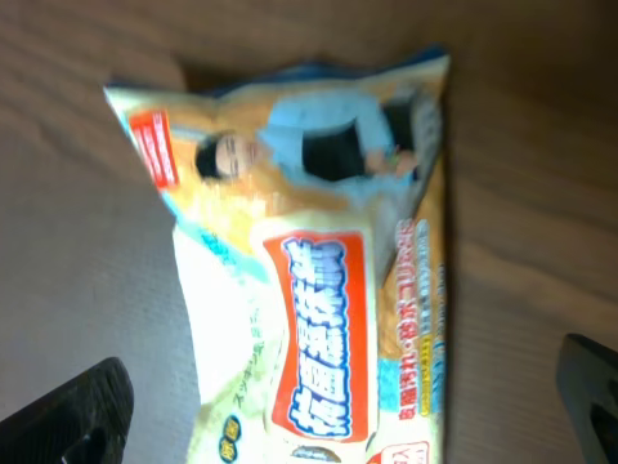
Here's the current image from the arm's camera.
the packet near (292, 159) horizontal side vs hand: left
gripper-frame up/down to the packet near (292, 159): 34 millimetres up
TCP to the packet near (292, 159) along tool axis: 67 millimetres
